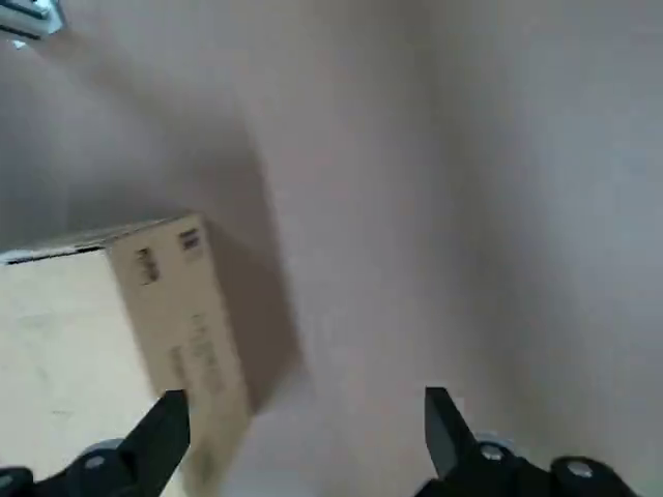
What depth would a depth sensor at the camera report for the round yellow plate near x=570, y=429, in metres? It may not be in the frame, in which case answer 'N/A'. N/A
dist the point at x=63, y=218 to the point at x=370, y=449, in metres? Somewhere around 0.589 m.
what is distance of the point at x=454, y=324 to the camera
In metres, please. Maybe 0.556 m.
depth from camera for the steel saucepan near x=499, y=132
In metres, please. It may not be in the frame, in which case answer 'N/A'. N/A
